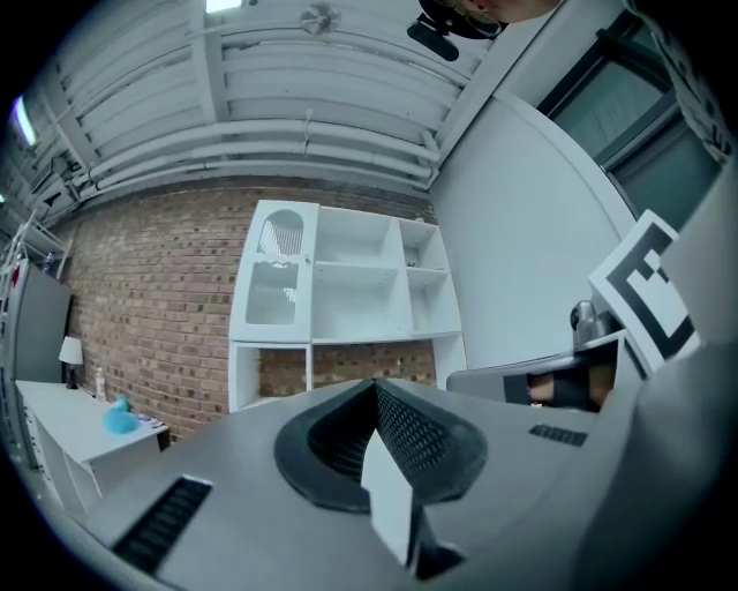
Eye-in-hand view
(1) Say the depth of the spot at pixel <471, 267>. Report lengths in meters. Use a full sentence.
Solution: The distance from the camera to the spot at pixel <471, 267> is 1.147 meters.
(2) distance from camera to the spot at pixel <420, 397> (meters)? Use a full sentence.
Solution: The range from the camera to the spot at pixel <420, 397> is 0.080 meters.
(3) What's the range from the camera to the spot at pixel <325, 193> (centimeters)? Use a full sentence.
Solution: The distance from the camera to the spot at pixel <325, 193> is 122.3 centimeters.
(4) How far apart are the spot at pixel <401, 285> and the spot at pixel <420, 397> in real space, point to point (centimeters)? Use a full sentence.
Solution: The distance separating the spot at pixel <401, 285> and the spot at pixel <420, 397> is roughly 71.7 centimeters.
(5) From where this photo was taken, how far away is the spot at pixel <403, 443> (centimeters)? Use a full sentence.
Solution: Measured from the camera, the spot at pixel <403, 443> is 7.4 centimeters away.
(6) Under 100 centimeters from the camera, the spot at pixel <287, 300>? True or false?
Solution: true
